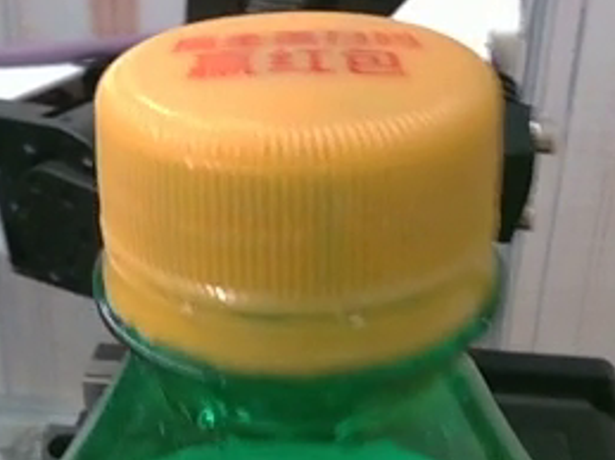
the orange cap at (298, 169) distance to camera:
2.3in
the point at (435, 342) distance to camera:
2.6in
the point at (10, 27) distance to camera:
26.2in
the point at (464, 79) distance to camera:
2.6in
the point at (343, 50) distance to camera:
2.8in
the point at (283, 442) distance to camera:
2.8in
